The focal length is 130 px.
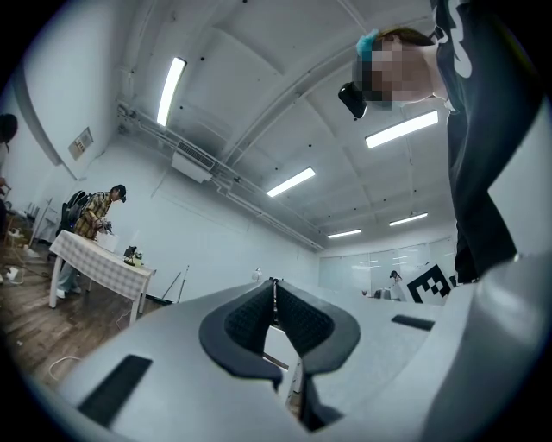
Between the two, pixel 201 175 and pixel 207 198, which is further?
pixel 207 198

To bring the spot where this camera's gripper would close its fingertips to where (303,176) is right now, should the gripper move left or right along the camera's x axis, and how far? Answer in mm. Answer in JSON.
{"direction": "right", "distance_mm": 509}

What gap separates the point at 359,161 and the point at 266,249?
360.4 centimetres

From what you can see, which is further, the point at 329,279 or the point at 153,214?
the point at 329,279

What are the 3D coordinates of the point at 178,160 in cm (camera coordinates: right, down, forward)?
(-207.0, -125.8, 226.9)

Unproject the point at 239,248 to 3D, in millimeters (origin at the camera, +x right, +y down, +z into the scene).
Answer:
(-986, 811, 3483)

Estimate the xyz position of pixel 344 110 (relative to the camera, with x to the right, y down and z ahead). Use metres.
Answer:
(1.225, -1.920, 1.733)

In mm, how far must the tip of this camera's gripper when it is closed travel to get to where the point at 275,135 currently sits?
2937

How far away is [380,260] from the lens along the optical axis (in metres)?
3.965

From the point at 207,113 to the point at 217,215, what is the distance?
92.85 inches

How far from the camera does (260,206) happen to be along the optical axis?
4107mm

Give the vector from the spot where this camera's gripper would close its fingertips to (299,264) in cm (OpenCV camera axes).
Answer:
(100.3, 182.1, 500.4)

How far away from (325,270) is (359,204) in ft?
10.432

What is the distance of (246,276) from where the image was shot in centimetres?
339.0

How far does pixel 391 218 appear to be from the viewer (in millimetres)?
4208

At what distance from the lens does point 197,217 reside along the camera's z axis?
113.03 inches

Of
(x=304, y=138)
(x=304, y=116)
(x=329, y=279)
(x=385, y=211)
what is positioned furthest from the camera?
(x=329, y=279)

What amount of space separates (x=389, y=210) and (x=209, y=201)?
6152mm

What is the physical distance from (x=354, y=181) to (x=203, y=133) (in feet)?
13.071

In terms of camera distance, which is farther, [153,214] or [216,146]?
[216,146]

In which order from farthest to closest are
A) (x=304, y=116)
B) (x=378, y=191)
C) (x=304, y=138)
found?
(x=378, y=191) > (x=304, y=138) > (x=304, y=116)

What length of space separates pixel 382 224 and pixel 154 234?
7.214 m

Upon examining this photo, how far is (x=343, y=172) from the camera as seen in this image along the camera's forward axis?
9.942 feet

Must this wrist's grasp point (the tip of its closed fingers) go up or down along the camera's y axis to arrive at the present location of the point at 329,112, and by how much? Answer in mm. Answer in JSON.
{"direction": "up", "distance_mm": 1954}

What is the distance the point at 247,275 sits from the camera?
3438mm

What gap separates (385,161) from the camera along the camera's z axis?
2.415 m

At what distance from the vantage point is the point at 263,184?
12.889 ft
